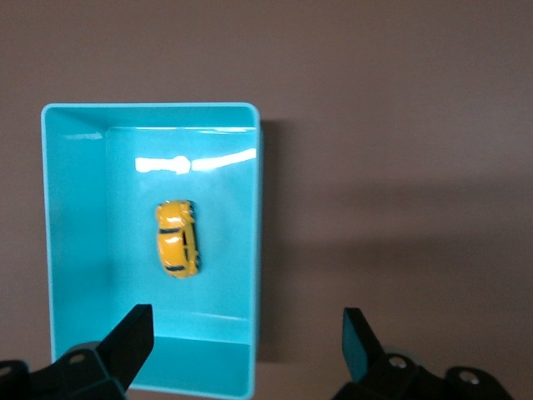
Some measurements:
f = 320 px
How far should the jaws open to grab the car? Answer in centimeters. Approx. 4.8 cm.
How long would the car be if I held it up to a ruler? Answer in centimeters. Approx. 10.2 cm.
